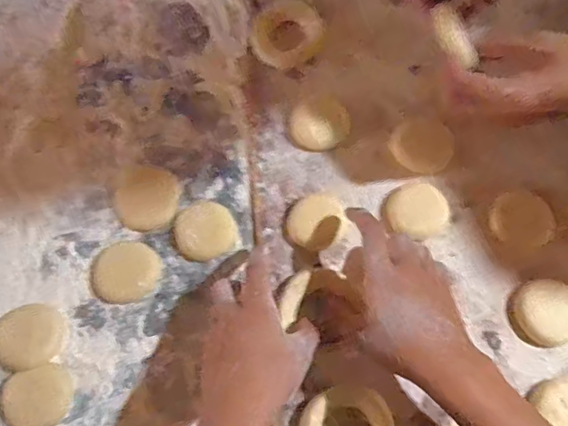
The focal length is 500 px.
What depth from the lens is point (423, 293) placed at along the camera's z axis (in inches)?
14.99

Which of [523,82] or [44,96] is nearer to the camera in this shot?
[523,82]

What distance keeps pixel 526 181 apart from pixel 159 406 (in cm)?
39.9

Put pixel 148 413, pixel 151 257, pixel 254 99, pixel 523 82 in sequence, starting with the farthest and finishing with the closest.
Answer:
pixel 254 99
pixel 151 257
pixel 148 413
pixel 523 82

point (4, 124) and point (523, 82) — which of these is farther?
point (4, 124)

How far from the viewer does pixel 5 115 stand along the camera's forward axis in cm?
53.1

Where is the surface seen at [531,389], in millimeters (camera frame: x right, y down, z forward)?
(211, 151, 417)

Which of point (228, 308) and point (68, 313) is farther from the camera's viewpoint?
point (68, 313)

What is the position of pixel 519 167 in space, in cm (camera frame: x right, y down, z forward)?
(22.9, -4.5, 47.9)

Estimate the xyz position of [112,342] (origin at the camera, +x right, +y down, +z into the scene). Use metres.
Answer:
(-0.157, 0.119, 0.460)

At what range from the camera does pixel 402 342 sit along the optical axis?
36.0cm

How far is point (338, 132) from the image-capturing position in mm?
508

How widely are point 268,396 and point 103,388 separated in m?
0.177

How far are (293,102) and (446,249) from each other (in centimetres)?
21.4

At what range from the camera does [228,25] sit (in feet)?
1.846

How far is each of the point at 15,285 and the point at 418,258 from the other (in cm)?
37.1

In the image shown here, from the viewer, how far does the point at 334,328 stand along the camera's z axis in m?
0.441

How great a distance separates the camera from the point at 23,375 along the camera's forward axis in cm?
44.7

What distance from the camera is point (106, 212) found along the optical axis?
501mm

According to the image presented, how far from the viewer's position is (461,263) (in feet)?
1.530

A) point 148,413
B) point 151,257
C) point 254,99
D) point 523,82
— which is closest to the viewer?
point 523,82

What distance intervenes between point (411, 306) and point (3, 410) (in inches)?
14.18

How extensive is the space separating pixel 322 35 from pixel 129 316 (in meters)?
0.353
